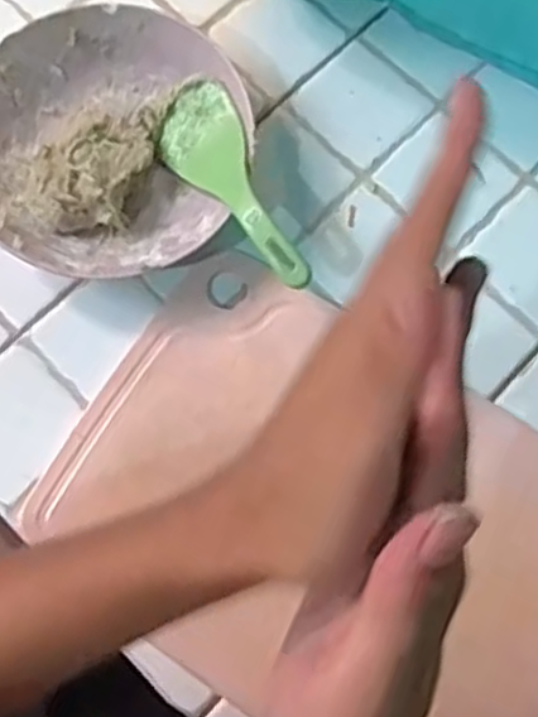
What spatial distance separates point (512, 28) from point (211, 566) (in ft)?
1.507

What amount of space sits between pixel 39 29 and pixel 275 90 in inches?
6.84

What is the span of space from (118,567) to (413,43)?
0.487 meters

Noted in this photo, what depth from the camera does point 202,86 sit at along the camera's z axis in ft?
1.908

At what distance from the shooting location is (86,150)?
56.9cm

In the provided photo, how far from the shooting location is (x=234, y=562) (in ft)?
0.905

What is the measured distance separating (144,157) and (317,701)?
410 millimetres

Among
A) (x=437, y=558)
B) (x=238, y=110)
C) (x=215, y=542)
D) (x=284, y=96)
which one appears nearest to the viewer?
(x=437, y=558)

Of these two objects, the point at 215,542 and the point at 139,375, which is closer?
the point at 215,542

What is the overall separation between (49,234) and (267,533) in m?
0.364

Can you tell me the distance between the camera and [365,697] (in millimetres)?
246

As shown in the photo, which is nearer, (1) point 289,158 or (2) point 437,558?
(2) point 437,558

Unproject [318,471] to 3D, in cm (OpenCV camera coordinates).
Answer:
(1.4, 3.3, 25.8)

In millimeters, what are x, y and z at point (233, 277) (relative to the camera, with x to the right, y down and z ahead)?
(-25, -56, 587)

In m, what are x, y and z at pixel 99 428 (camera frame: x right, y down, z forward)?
(-0.109, 0.044, 0.556)

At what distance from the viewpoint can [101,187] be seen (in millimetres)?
552

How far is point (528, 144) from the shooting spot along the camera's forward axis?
2.043 feet

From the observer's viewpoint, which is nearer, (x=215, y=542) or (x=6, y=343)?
(x=215, y=542)

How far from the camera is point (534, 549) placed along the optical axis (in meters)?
0.564

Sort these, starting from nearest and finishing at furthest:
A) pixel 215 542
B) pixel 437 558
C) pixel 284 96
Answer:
pixel 437 558, pixel 215 542, pixel 284 96

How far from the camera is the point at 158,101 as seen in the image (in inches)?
23.38

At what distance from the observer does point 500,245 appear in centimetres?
60.6

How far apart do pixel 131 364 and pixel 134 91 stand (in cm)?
20.0
